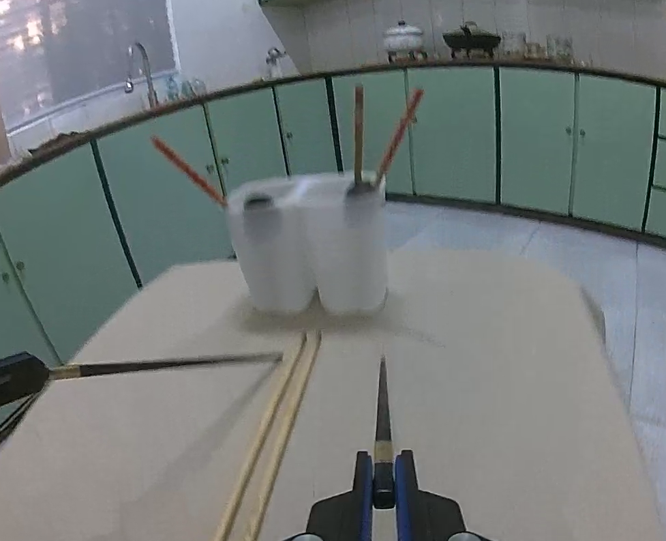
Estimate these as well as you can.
nearest to cam (pixel (435,331)|pixel (574,243)): Pixel (435,331).
range to pixel (654,243): 1.53 m.
nearer of pixel (114,308) and pixel (188,78): Pixel (114,308).
more distant of pixel (42,382) / pixel (97,69): Pixel (97,69).
Distance (pixel (654,243), pixel (188,78)): 2.53 m.
pixel (574,243) ↔ pixel (114,308) distance: 1.91 m.
distance from pixel (97,69) to pixel (435,331): 2.12 m.
